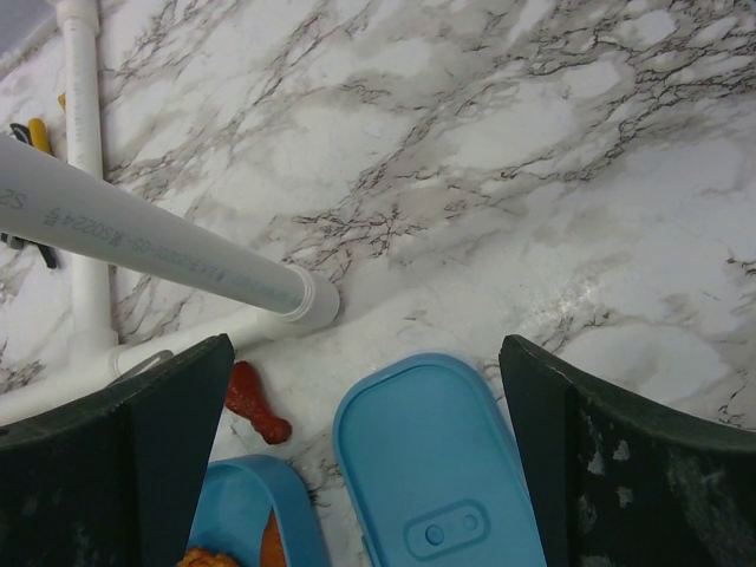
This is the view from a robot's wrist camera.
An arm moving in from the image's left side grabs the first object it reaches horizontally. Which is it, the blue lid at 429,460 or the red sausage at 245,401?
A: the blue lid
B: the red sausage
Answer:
B
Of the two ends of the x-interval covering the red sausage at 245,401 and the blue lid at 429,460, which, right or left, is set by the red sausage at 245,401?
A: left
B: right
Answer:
A
